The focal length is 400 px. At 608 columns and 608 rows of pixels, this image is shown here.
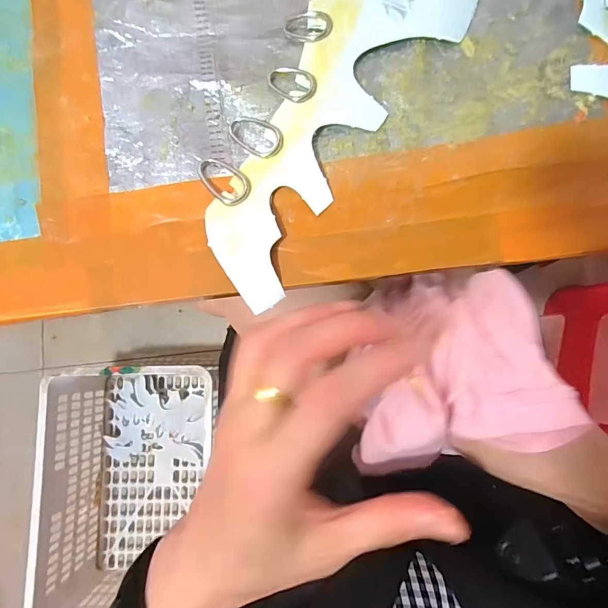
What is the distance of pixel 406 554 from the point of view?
219 millimetres

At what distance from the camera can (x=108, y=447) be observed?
901 millimetres

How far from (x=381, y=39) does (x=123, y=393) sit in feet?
3.011

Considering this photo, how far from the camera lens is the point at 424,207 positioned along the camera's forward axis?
22.9 cm

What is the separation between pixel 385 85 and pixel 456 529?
0.765 feet

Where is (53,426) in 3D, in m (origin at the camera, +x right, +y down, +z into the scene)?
(-0.473, 0.232, 0.759)

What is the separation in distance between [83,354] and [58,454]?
30.0cm

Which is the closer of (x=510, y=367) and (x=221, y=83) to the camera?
(x=510, y=367)

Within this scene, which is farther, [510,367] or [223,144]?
[223,144]

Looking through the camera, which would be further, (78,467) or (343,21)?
(78,467)

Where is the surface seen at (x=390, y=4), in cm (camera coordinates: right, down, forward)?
(5.1, -17.7, 23.7)

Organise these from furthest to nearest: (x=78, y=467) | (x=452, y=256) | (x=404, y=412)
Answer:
(x=78, y=467) > (x=452, y=256) > (x=404, y=412)

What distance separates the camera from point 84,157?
23.8 cm

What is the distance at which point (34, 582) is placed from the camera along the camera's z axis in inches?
27.63

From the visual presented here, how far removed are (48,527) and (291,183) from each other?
833mm

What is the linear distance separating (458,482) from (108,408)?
2.823 ft

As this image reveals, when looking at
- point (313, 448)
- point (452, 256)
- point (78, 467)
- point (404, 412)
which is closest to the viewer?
point (313, 448)

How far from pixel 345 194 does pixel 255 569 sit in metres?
0.191

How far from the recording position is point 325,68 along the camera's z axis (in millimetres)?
233

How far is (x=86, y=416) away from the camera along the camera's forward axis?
85.4 cm

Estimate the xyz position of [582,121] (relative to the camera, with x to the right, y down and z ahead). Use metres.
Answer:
(0.159, -0.104, 0.229)

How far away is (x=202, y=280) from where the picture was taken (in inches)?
9.35

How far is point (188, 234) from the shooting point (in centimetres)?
23.6
